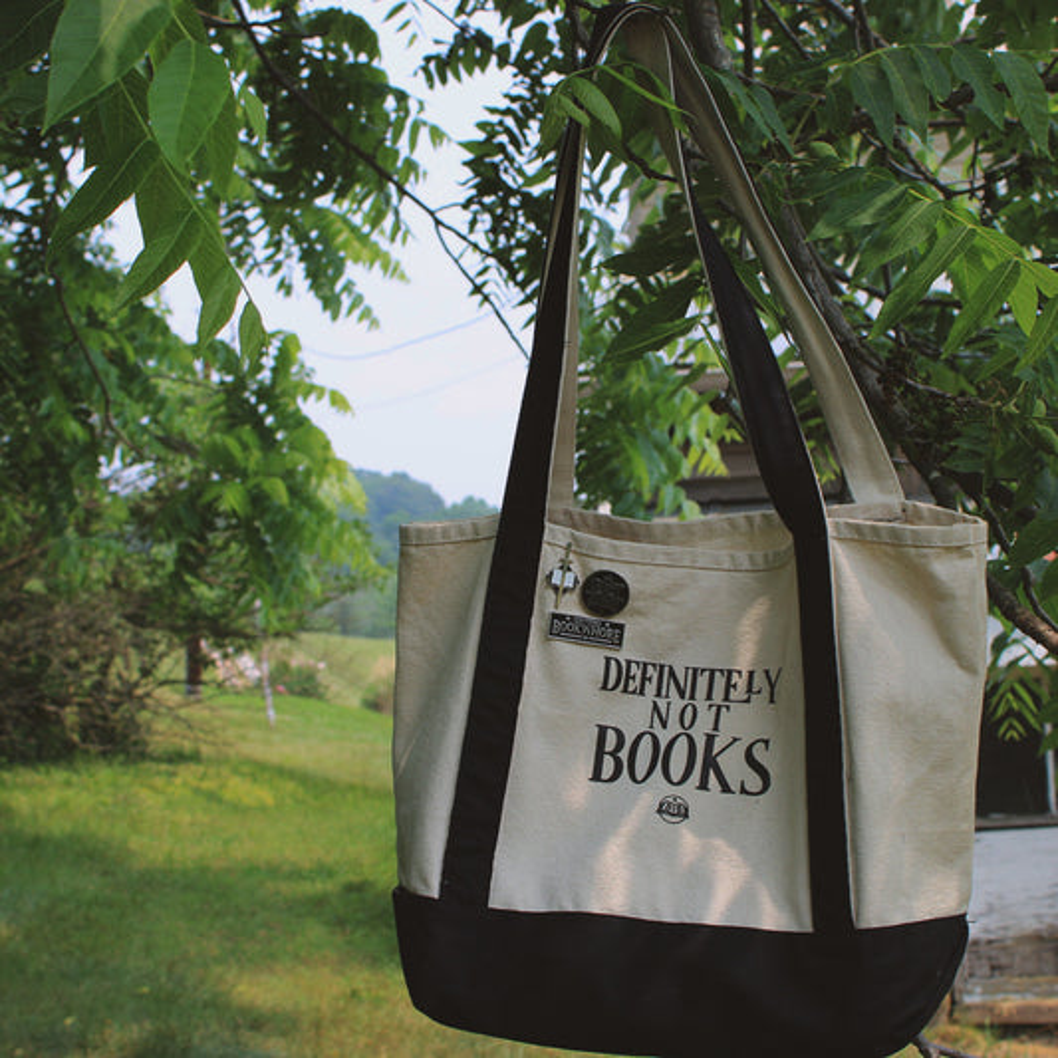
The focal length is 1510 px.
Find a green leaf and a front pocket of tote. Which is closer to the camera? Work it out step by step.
Green leaf: at (187, 98), depth: about 83.9 cm
Front pocket of tote: at (661, 745), depth: about 99.3 cm
Compare the depths: 83.9 < 99.3
Closer: green leaf
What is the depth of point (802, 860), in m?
0.974
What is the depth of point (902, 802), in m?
0.972
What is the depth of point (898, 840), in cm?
97.0
